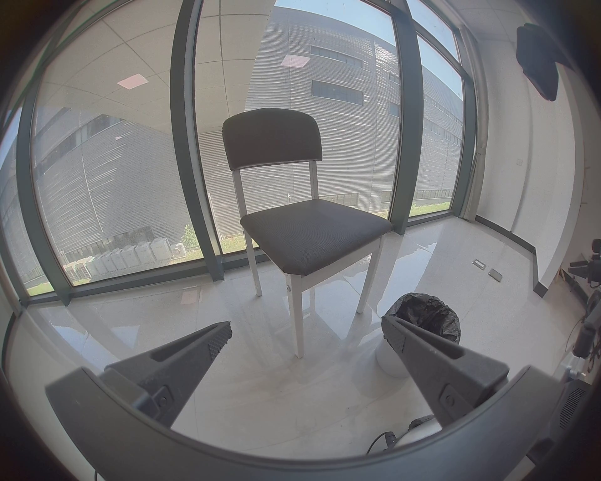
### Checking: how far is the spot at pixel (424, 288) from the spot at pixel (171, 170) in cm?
Roughly 150.1 centimetres

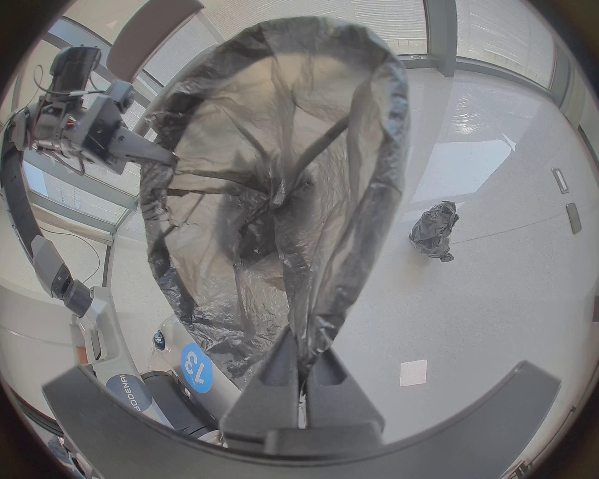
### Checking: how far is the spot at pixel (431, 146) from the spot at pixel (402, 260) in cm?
Roughly 39.4 centimetres

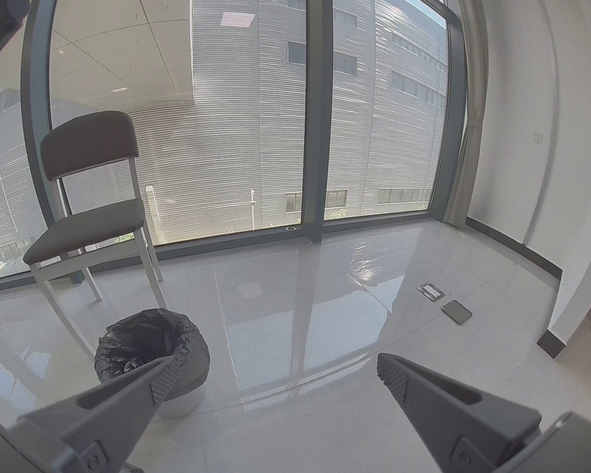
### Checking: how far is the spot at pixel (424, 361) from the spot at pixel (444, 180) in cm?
Roughly 188.6 centimetres

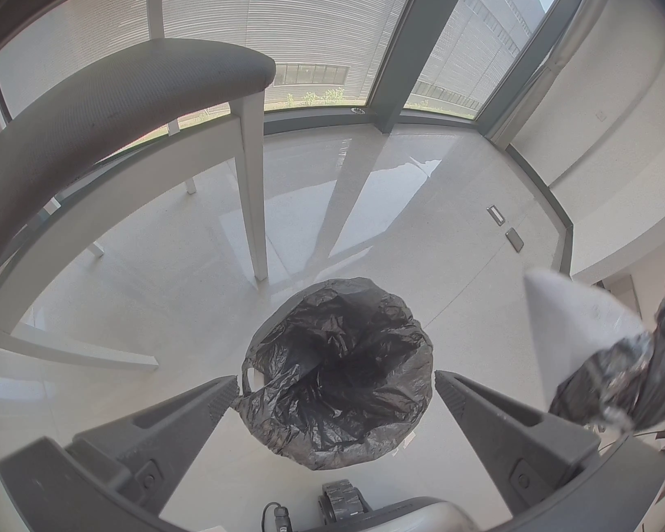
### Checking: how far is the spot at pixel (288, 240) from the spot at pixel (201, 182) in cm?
Roughly 35.6 centimetres

